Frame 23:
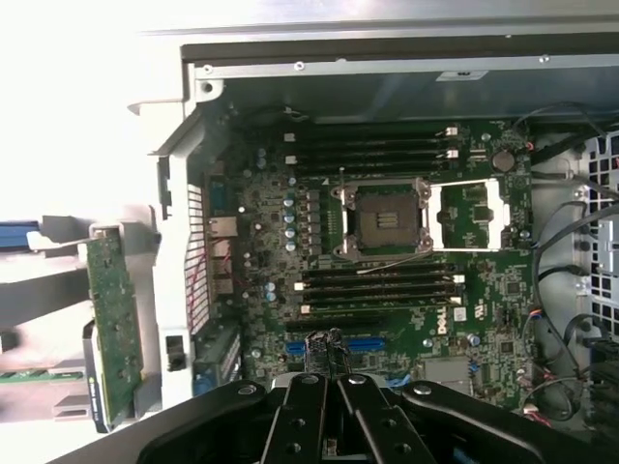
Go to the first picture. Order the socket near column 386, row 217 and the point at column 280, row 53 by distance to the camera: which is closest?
The point at column 280, row 53

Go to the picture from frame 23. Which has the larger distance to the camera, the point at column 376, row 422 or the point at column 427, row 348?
The point at column 427, row 348

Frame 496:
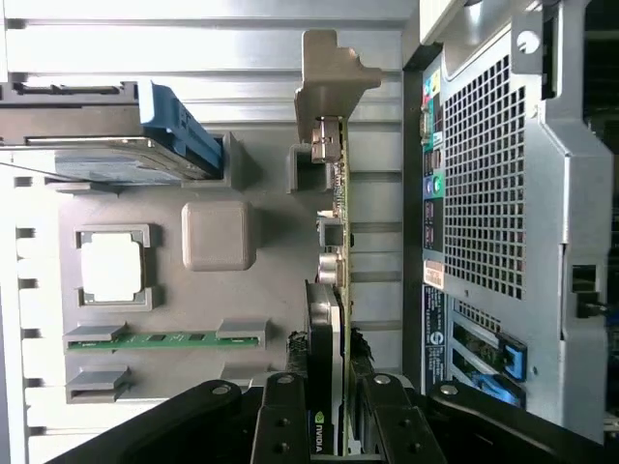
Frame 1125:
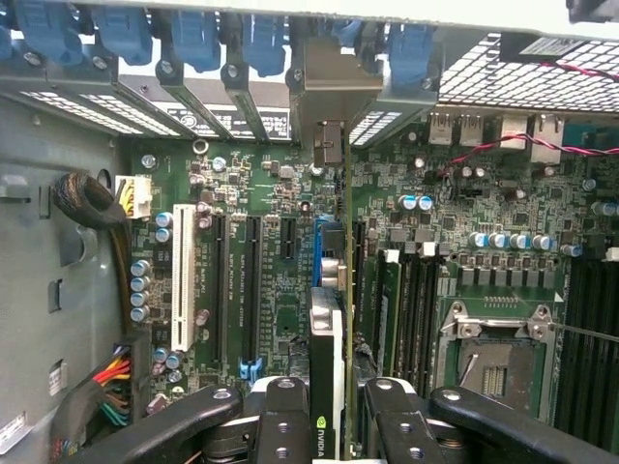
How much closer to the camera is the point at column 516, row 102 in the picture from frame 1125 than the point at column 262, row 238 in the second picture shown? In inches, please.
4.2 in

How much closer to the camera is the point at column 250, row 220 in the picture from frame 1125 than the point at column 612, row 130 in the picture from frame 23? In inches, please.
4.8 in

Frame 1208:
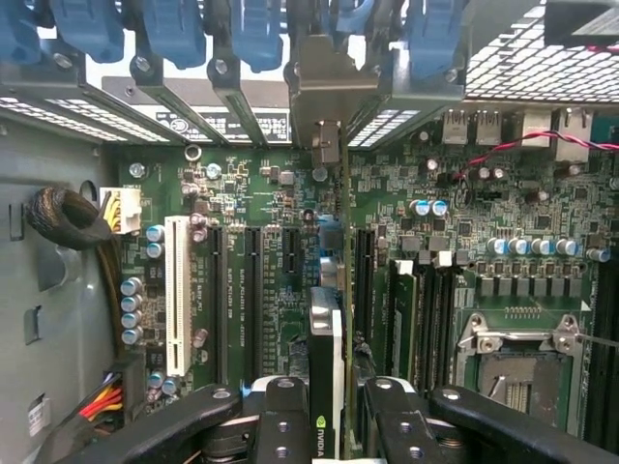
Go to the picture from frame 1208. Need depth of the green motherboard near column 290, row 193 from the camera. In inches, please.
8.3 in

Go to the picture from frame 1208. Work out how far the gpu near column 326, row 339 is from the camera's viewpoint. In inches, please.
5.1 in

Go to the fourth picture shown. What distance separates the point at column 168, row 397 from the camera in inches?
8.5 in

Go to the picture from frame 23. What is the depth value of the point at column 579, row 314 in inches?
14.6 in

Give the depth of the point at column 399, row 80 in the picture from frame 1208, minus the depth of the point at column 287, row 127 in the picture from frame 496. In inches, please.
-7.8 in

